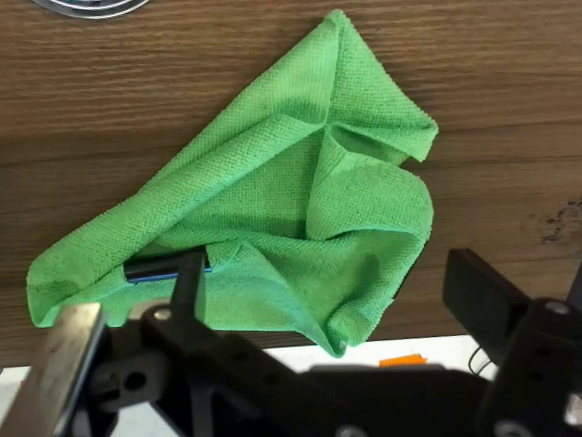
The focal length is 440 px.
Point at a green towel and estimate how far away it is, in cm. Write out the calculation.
Pixel: (252, 194)
Opposite edges: (177, 154), (343, 354)
Apparent size = √((343 − 177)² + (354 − 154)²) = 260 px
Real size ≈ 15.7 cm
Distance = focal length × real size ÷ apparent size = 440 × 15.7 ÷ 260 = 26.6 cm
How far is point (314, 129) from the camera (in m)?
0.242
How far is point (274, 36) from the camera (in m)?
0.231
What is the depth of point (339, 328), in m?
0.272
